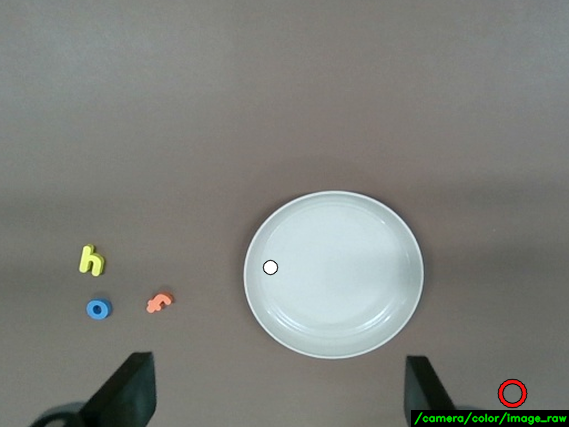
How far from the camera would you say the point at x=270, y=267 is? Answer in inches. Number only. 19.4
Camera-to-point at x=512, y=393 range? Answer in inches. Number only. 20.5
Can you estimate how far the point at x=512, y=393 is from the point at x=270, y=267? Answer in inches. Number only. 13.6
